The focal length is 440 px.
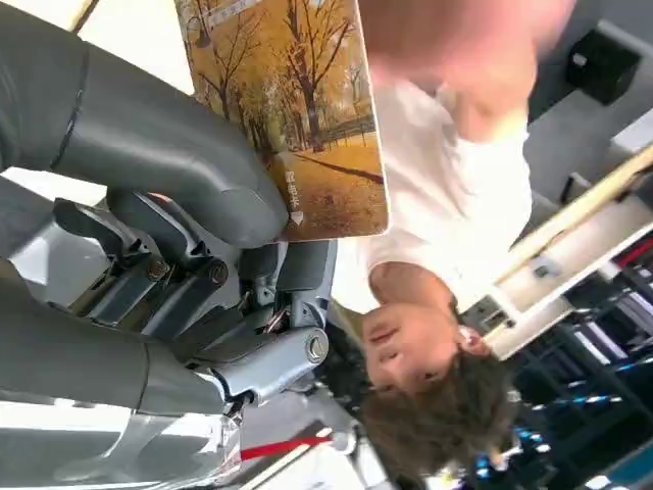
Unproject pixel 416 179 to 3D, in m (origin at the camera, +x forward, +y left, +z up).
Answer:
(0.723, -0.143, 0.106)

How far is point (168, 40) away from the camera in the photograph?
498 mm

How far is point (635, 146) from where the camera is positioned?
7.892 ft

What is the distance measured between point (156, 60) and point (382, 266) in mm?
463

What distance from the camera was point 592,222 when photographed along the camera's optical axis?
2.749 meters

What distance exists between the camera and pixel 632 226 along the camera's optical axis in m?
2.661

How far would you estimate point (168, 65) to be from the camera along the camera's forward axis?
1.716 feet

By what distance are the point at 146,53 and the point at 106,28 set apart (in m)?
0.054

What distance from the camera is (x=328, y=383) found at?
1890mm

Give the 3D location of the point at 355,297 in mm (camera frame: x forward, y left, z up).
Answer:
(830, -52, -98)

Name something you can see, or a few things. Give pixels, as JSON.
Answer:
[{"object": "card", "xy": [298, 112]}]

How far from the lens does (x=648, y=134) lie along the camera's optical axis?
2408mm

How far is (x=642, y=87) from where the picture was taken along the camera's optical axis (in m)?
2.676
